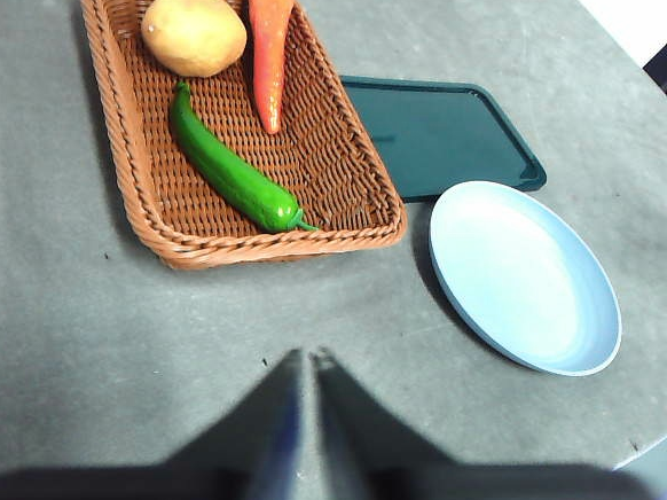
If you push the glossy green pepper at <229, 165> sideways from its right side, as seen from the camera, does it move away from the gripper or toward the gripper?
Away from the gripper.

If your eyes travel up the frame, which of the yellow-brown potato at <195, 32> or the glossy green pepper at <229, 165> is the final one they meet?
The yellow-brown potato.

If the robot must leave behind whichever item appears nearer the bottom of the photo, which of the orange carrot at <269, 51> or the glossy green pepper at <229, 165> does it take?
The orange carrot.

Sliding the brown wicker basket at <133, 156> straight sideways out of the frame, which way is the longer trip, right or left?
Right.

